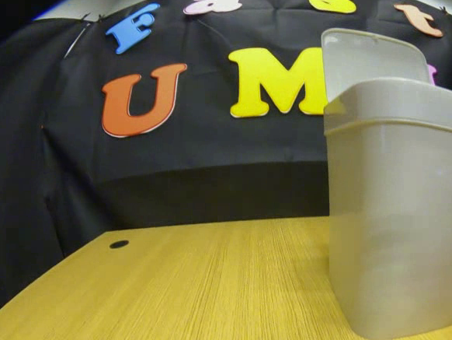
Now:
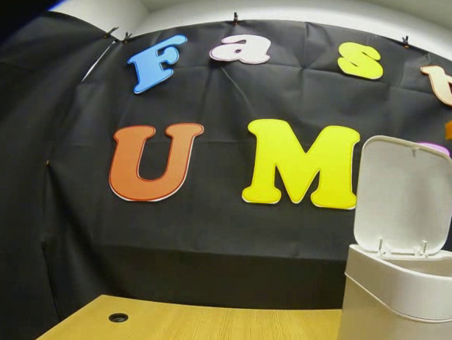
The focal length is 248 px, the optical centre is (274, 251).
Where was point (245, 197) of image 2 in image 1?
[234, 113]
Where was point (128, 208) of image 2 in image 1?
[122, 145]
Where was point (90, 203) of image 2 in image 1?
[86, 149]
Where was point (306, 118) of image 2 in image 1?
[284, 45]
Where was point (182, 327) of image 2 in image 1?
[182, 240]
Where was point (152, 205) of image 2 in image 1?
[145, 136]
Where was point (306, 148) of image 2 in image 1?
[288, 67]
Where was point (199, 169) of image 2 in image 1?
[187, 98]
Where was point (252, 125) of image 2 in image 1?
[232, 55]
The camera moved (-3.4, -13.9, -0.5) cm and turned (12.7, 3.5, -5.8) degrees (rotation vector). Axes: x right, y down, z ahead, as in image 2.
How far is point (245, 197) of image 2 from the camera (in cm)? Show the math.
In image 1: (234, 113)
Lens distortion: too large to triangulate
Estimated depth ~ 70.4 cm
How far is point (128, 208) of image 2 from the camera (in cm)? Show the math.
In image 1: (122, 145)
Lens distortion: too large to triangulate
Estimated depth ~ 65.1 cm
